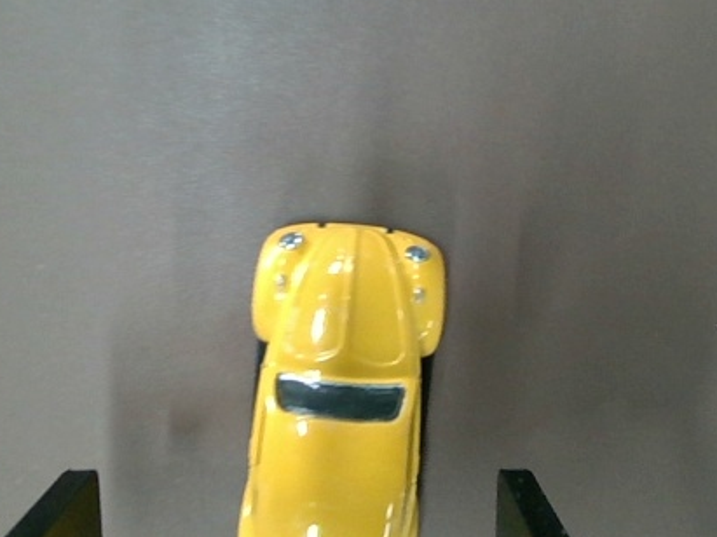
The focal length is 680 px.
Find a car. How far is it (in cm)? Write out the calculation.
Location: (337, 417)
Endpoints: (254, 423), (421, 436)
Size in pixels = √((421 - 254)² + (436 - 423)²) = 168 px
True size ≈ 3.9 cm
Distance from the camera = focal length · true size / size in pixels = 680 · 3.9 / 168 = 15.8 cm
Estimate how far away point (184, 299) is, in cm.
18.3
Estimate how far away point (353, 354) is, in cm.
15.3
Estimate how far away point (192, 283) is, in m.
0.183
